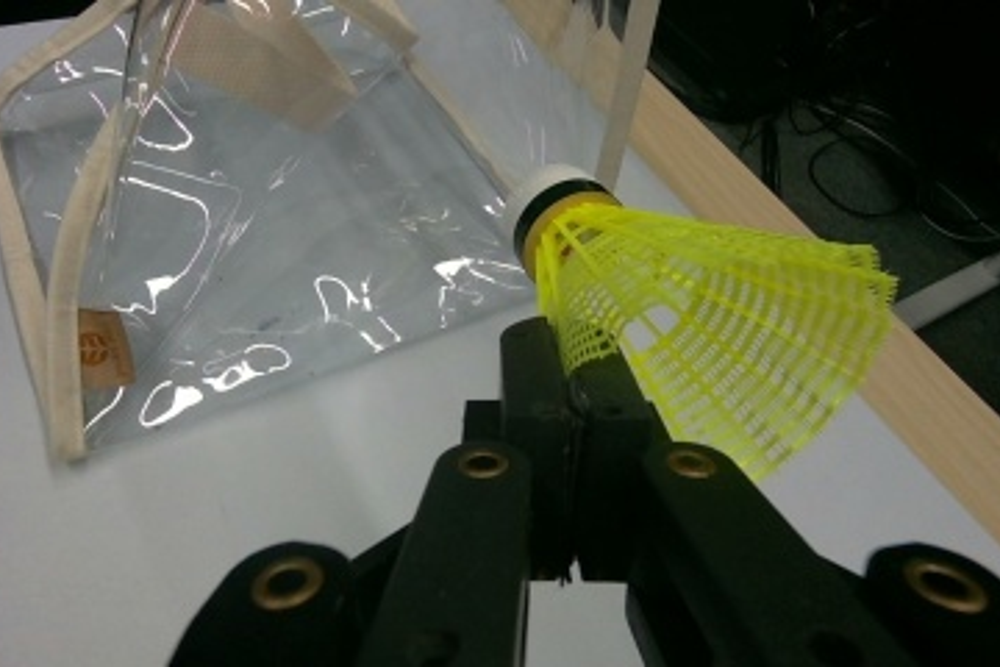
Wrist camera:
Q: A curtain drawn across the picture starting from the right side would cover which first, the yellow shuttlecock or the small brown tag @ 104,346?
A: The yellow shuttlecock.
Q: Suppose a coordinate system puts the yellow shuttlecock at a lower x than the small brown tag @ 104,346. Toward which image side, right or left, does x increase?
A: Left.
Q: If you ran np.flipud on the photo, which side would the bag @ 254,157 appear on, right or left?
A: Left.
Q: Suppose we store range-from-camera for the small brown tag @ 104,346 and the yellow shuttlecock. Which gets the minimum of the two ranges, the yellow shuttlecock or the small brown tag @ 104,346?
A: The yellow shuttlecock.
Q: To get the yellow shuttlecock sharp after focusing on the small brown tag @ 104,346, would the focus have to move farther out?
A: No.
